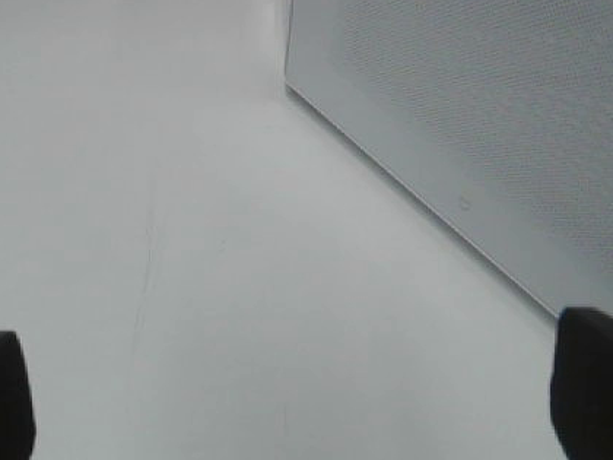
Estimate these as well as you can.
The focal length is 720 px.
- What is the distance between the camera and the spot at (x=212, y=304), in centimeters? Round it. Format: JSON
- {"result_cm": 42}
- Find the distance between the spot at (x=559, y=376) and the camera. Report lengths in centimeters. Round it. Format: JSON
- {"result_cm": 12}
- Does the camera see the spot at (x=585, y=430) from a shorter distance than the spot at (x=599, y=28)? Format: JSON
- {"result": true}
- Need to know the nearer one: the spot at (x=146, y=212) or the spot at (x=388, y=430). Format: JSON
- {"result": "spot at (x=388, y=430)"}
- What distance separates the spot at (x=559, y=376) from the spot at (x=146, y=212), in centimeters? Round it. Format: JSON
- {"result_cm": 37}
